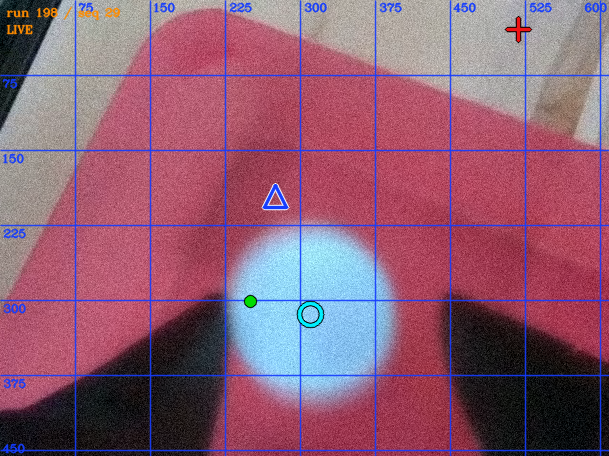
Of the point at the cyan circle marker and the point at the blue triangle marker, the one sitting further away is the point at the blue triangle marker.
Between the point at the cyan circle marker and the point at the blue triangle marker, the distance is 89 mm.
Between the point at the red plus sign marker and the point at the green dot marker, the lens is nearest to the point at the green dot marker.
